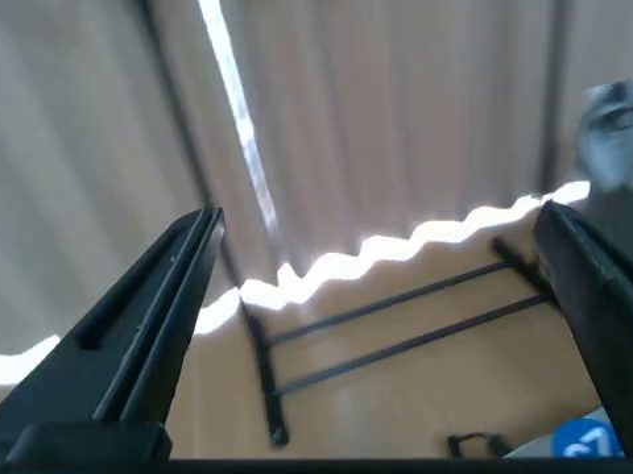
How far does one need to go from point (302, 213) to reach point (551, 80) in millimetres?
776

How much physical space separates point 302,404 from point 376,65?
31.13 inches

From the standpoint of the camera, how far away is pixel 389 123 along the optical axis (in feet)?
3.564

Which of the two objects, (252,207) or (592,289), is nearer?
(592,289)

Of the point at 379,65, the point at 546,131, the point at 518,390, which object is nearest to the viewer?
the point at 518,390

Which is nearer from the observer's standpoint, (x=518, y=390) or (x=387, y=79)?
(x=518, y=390)

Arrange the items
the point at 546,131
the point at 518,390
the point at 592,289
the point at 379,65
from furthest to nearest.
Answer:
the point at 546,131, the point at 379,65, the point at 518,390, the point at 592,289

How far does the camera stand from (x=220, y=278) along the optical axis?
122.1cm

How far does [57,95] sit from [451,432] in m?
1.031

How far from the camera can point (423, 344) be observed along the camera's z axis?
994 millimetres

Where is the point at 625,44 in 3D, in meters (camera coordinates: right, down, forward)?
(0.856, -0.536, 1.129)

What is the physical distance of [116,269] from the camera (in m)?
1.132

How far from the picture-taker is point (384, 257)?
1283 mm

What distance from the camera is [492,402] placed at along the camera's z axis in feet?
2.770

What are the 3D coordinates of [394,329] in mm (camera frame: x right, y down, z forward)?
(192, 226, 1053)

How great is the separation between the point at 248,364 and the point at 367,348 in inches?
11.26

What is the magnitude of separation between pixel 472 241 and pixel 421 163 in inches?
11.61

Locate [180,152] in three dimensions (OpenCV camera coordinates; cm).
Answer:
(-31.6, -20.0, 102.1)

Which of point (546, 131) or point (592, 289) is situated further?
point (546, 131)

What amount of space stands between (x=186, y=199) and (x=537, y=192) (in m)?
1.046

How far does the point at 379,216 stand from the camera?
1.236 meters

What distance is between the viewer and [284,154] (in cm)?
107.4

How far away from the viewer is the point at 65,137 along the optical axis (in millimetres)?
942
